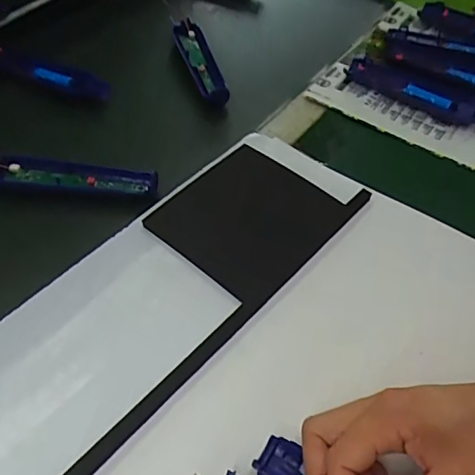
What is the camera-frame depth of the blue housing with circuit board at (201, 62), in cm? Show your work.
Opposite edges: (181, 20), (221, 106)
True span across the line of sight: about 11.3 cm
Span in pixels = sqrt((221 - 181)^2 + (106 - 20)^2) = 95 px
Focal length: about 500 px
Distance = focal length * true span / span in pixels = 500 * 11.3 / 95 = 59.5 cm
